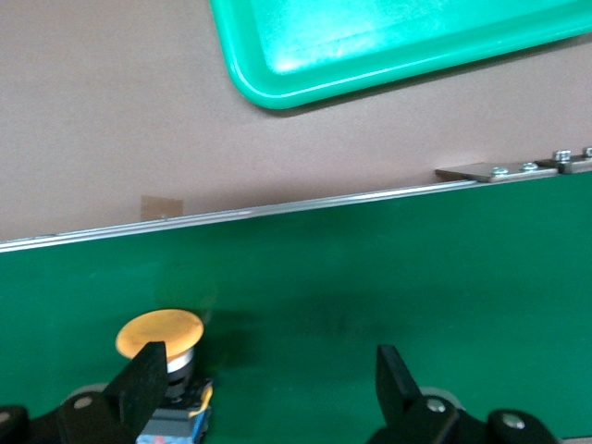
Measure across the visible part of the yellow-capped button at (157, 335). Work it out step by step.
True span ≈ 4.0 cm
Edges: (117, 335), (202, 335)
Apparent span = 202 − 117 = 85 px
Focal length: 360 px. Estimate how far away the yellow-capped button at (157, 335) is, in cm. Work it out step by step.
Depth = focal length × true span ÷ apparent span = 360 × 4.0 ÷ 85 = 16.9 cm
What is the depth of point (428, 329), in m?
0.19
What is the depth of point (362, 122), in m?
0.23
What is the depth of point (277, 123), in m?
0.23
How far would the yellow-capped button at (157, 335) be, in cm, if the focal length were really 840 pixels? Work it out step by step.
Depth = focal length × true span ÷ apparent span = 840 × 4.0 ÷ 85 = 39.5 cm
